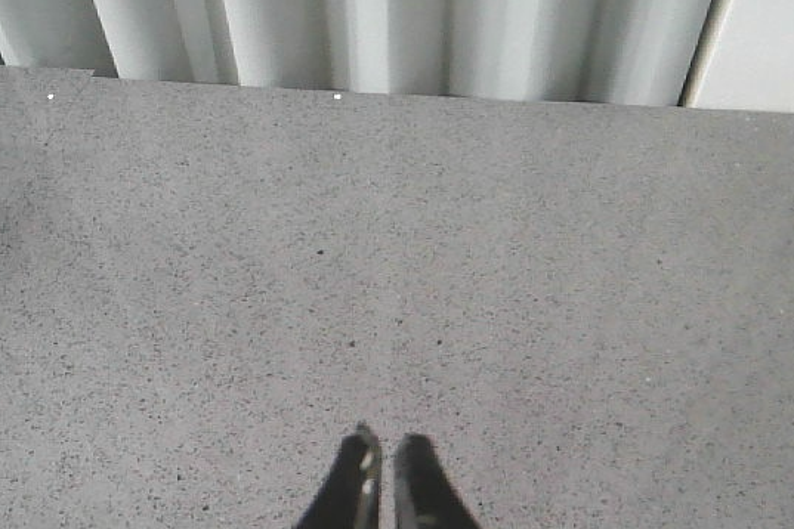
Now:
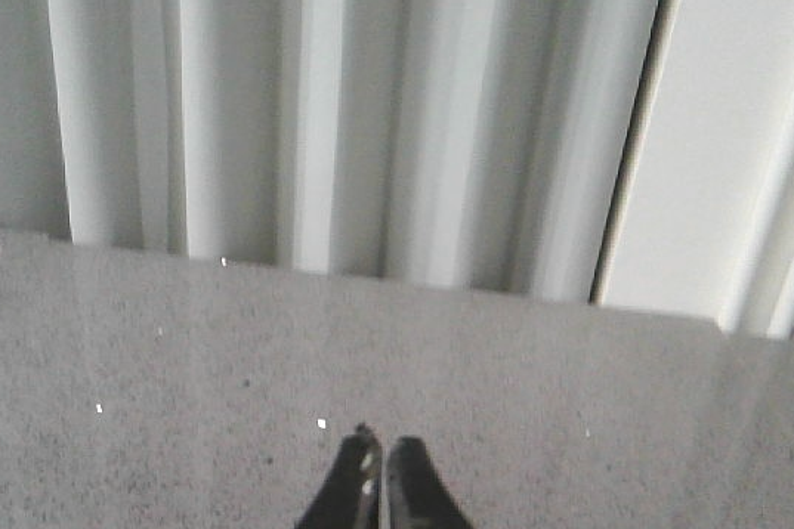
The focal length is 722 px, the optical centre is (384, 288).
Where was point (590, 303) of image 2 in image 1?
[681, 105]
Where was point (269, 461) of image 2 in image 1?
[352, 344]
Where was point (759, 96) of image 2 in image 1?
out of view
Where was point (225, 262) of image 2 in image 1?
[280, 90]
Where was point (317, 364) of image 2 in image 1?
[387, 220]
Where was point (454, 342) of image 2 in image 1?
[528, 176]
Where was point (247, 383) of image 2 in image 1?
[321, 252]
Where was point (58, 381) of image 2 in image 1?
[142, 264]
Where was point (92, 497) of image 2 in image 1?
[197, 394]
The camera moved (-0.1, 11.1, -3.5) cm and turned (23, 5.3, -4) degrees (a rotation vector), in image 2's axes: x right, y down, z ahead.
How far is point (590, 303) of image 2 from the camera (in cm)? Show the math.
In image 1: (681, 105)
Lens distortion: small
Without the rotation = (681, 105) rotated by (-23, -5.3, 4) degrees = (603, 419)
Disparity in y = 419 − 303 = 116 px
Pixels from centre = 419 − 288 = 131 px
Depth = (focal length × move down − pixels from centre × move ahead) ÷ disparity = (722 × 11.1 − 131 × (-3.5)) ÷ 116 = (8014.2 − (-458.5)) ÷ 116 = 8472.7 ÷ 116 = 73.0 cm
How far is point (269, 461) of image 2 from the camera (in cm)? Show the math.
In image 1: (352, 344)
Lens distortion: small
Without the rotation = (352, 344) rotated by (-23, -5.3, 4) degrees = (260, 659)
Disparity in y = 659 − 461 = 198 px
Pixels from centre = 659 − 288 = 371 px
Depth = (focal length × move down − pixels from centre × move ahead) ÷ disparity = (722 × 11.1 − 371 × (-3.5)) ÷ 198 = (8014.2 − (-1298.5)) ÷ 198 = 9312.7 ÷ 198 = 47.0 cm
